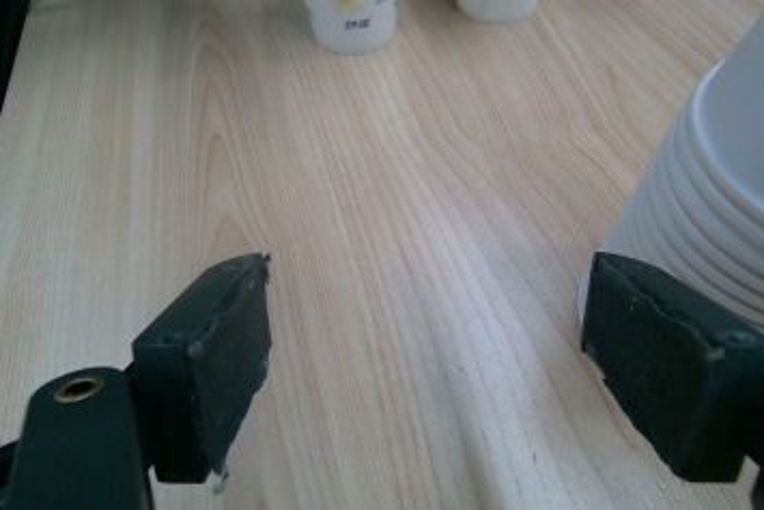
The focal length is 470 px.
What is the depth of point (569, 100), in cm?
25.5
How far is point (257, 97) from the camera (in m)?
0.270
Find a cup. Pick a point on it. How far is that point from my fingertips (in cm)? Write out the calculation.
Where the fingertips would meet: pixel (425, 284), depth ≈ 11.2 cm
Cup: pixel (354, 24), depth ≈ 27.7 cm
Ahead = object depth − fingertip depth = 27.7 − 11.2 = 16.5 cm
Right of the fingertips ≈ -2.9 cm
Down from the fingertips ≈ -14.5 cm
Total distance = √(ahead² + right² + down²) = √(16.5² + (-2.9)² + (-14.5)²) = 22.2 cm
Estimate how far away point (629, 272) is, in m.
0.087
